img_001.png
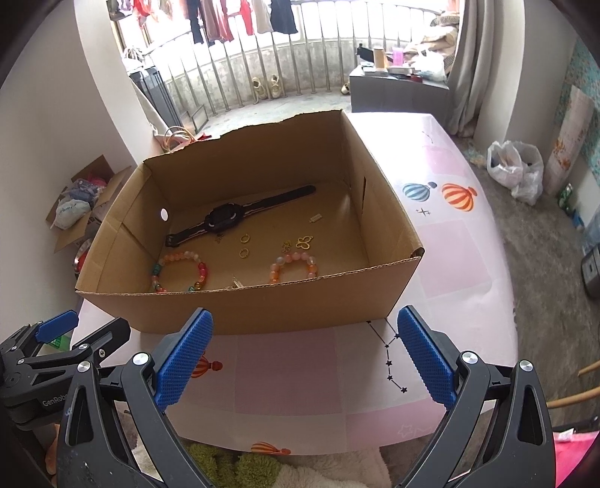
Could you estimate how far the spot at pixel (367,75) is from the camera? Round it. About 103 centimeters
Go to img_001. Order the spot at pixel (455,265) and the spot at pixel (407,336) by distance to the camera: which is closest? The spot at pixel (407,336)
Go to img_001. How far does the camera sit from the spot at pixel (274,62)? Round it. About 185 centimeters
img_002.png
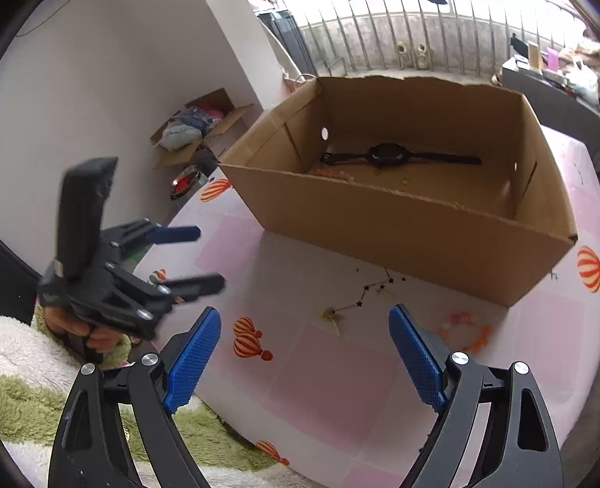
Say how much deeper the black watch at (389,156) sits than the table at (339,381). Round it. About 11 centimeters
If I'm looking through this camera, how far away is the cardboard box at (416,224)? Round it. About 14 centimeters
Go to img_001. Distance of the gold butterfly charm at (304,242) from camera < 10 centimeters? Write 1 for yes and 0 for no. 0
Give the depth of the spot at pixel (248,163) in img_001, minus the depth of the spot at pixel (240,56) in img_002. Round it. -55 centimeters
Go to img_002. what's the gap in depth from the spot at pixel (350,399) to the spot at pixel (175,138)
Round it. About 87 centimeters
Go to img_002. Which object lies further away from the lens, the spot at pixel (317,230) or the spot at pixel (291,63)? The spot at pixel (291,63)
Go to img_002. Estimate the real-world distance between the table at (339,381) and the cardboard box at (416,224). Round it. About 15 centimeters
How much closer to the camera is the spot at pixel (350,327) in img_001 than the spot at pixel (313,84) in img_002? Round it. 8 centimeters
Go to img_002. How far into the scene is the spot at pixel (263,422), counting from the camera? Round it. About 18 centimeters
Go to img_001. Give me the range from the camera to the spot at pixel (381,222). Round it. About 20 centimeters
